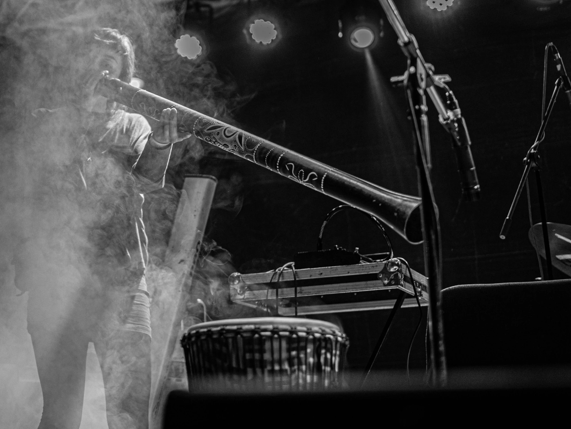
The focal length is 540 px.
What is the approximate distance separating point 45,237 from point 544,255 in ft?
10.3

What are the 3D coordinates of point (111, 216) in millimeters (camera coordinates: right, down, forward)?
(-643, 6, 1983)

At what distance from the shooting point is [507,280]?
14.3 ft

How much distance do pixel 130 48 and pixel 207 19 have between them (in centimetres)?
346

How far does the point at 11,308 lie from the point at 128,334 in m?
1.81

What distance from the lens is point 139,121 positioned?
2110 millimetres

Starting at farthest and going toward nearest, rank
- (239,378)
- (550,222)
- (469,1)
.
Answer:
(469,1) → (550,222) → (239,378)

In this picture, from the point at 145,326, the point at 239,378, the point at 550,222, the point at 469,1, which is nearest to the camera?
the point at 239,378

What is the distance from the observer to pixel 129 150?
205 centimetres

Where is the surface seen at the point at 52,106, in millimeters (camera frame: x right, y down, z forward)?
(-1103, -511, 2548)

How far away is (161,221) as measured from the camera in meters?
3.99

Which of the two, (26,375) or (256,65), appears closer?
(26,375)

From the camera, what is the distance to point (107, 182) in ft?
6.93

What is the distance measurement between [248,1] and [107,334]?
4137mm

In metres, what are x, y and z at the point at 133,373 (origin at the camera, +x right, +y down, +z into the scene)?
(-0.52, 0.54, 1.82)

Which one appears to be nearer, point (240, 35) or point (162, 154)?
point (162, 154)

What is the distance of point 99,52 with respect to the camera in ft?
7.18

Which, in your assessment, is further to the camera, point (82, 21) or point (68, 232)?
point (82, 21)

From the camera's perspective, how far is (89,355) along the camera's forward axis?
322 centimetres

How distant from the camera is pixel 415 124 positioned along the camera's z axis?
113cm

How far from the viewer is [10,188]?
10.4 ft

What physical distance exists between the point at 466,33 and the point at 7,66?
372cm

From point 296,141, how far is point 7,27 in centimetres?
253
